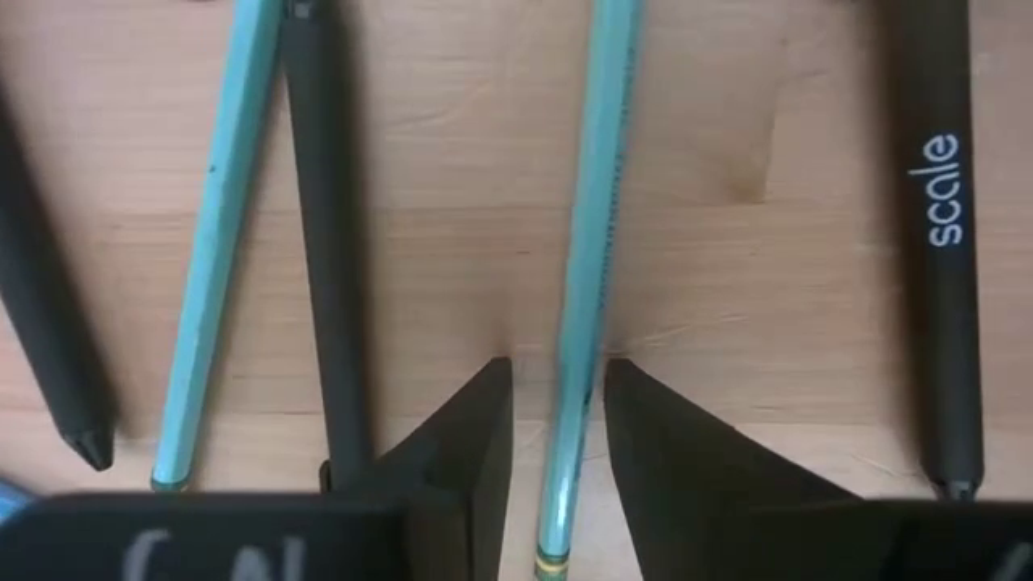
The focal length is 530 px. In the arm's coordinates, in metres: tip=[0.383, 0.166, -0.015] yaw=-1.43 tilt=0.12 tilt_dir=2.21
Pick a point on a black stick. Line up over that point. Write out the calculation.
Black stick: pixel (323, 226)
Where the gripper would land: (563, 376)
Gap right in the image ≈ -0.042 m
Gap up in the image ≈ 0.034 m
Image right, in the arm's axes = (cos(yaw), sin(yaw)) = (cos(-1.43), sin(-1.43)) = (0.140, -0.990)
Image up, in the arm's axes = (-sin(yaw), cos(yaw)) = (0.990, 0.140)
Move = gap right × image right + gap up × image up = -0.042 × (0.140, -0.990) + 0.034 × (0.990, 0.140) = (0.028, 0.046) m
New position = tip + move = (0.383, 0.166) + (0.028, 0.046) = (0.411, 0.212) m
Length of the move = √(0.028² + 0.046²) = 0.054 m
Lined up already (within 0.02 m)? 0.054 ≥ 0.02, so no
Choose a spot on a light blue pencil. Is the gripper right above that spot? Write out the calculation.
Light blue pencil: pixel (585, 276)
Where the gripper would land: (563, 376)
Gap right in the image ≈ 0.003 m
Gap up in the image ≈ 0.025 m
Image right, in the arm's axes = (cos(yaw), sin(yaw)) = (cos(-1.43), sin(-1.43)) = (0.140, -0.990)
Image up, in the arm's axes = (-sin(yaw), cos(yaw)) = (0.990, 0.140)
Move = gap right × image right + gap up × image up = 0.003 × (0.140, -0.990) + 0.025 × (0.990, 0.140) = (0.025, 0.001) m
New position = tip + move = (0.383, 0.166) + (0.025, 0.001) = (0.408, 0.167) m
Length of the move = √(0.025² + 0.001²) = 0.025 m
Lined up (within 0.02 m)? 0.025 ≥ 0.02, so no
